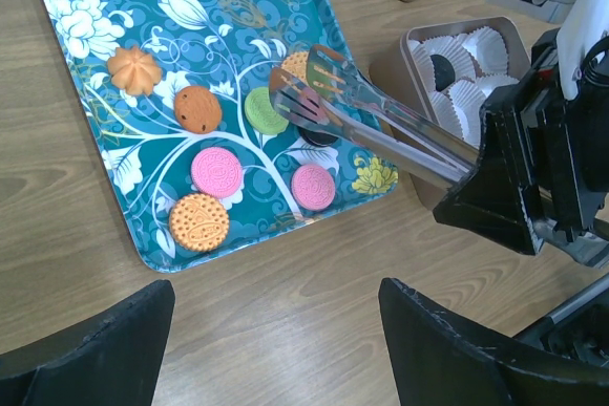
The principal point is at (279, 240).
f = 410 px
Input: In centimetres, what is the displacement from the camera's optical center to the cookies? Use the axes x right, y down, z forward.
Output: (-5.2, -5.8, 34.9)
